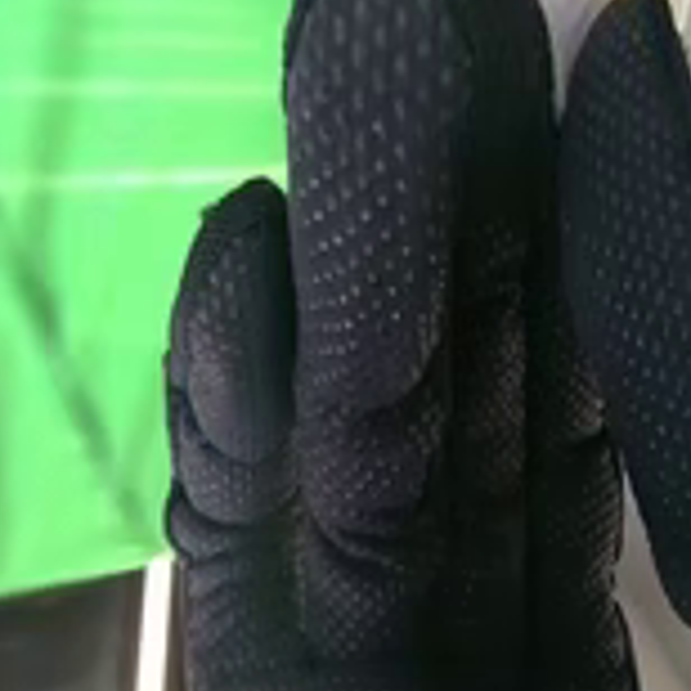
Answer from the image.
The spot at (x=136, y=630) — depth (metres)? 2.140
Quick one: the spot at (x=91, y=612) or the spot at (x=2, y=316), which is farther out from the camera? spot at (x=91, y=612)
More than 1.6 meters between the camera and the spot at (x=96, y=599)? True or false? true
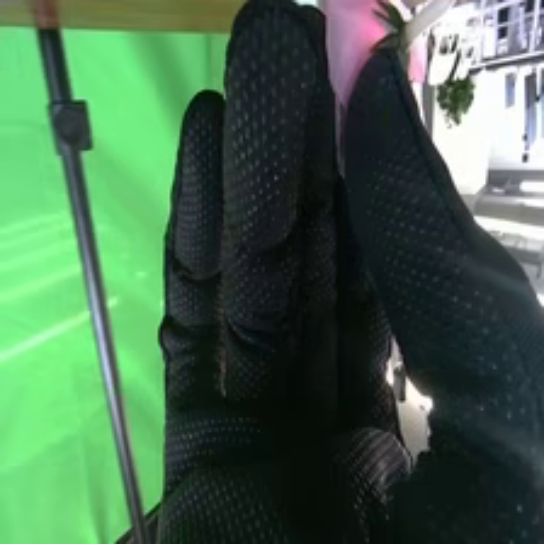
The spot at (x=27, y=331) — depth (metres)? 0.875
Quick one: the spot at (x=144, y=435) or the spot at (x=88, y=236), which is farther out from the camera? spot at (x=144, y=435)
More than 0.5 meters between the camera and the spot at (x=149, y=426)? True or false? true
